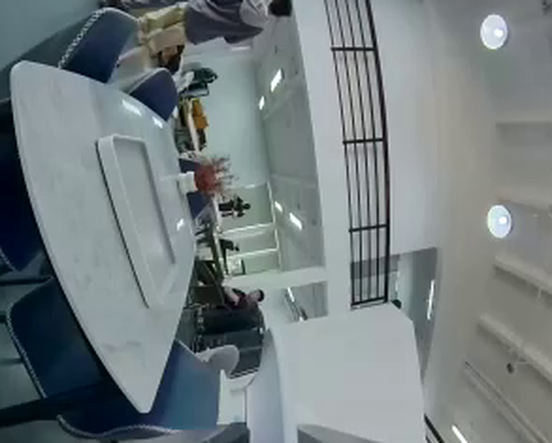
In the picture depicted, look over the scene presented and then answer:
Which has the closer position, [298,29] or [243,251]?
[298,29]

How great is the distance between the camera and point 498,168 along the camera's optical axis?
4615 mm

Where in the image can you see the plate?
(272,440)

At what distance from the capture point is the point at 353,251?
489.9 centimetres

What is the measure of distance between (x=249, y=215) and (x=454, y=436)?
6.813m

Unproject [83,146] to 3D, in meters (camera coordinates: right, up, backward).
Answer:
(-0.322, 0.141, -0.434)

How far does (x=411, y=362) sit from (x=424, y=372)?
2.904 metres

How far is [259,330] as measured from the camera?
3.580 metres

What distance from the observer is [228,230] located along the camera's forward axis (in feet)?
21.508

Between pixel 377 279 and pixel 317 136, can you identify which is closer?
pixel 317 136

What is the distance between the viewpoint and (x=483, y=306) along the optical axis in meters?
5.086

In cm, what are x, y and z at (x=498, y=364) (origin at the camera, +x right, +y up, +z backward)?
(431.8, -250.8, -423.6)

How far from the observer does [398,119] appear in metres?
4.442

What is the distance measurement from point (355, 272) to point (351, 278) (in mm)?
181

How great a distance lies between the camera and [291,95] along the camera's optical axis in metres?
4.827

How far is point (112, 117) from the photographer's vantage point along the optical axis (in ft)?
1.923

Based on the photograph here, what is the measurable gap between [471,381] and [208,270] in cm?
599.1

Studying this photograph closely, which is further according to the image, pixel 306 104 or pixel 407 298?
pixel 407 298
